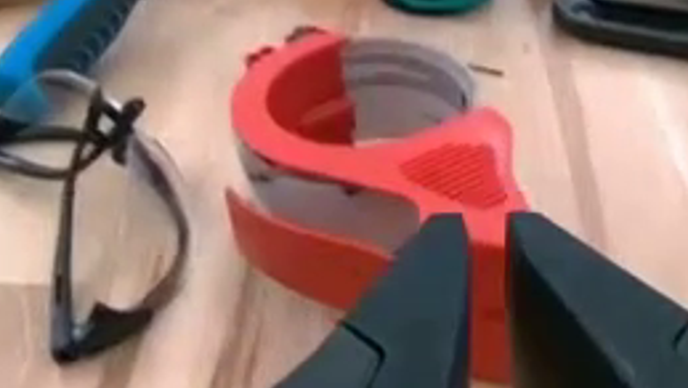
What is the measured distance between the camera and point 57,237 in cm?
31.6

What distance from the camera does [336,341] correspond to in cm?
7.2

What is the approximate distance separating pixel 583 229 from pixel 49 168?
8.40 inches

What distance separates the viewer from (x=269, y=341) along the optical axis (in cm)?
28.6

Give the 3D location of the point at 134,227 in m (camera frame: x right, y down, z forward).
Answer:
(-0.079, 0.012, 0.334)

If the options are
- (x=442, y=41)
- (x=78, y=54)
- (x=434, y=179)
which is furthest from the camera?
(x=442, y=41)

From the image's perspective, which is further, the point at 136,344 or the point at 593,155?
the point at 593,155

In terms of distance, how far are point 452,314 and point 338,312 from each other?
0.717ft

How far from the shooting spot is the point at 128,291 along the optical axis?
1.009 ft

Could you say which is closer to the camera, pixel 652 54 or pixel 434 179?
pixel 434 179

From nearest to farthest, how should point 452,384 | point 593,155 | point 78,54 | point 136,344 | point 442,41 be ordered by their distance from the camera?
point 452,384
point 136,344
point 593,155
point 78,54
point 442,41

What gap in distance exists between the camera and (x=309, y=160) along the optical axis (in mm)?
262

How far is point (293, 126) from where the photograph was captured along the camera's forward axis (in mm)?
316

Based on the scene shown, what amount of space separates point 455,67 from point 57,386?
6.59 inches

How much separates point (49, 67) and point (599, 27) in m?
0.27

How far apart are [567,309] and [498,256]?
0.501ft

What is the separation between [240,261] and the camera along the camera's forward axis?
1.039ft

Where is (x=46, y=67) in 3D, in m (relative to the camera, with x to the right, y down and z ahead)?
(-0.132, -0.057, 0.387)

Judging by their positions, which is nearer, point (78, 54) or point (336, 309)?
point (336, 309)

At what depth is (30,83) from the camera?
1.226 ft

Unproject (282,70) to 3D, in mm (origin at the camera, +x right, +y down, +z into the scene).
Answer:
(-21, -45, 307)

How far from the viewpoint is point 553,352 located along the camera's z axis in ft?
0.28

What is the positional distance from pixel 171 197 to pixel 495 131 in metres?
0.14
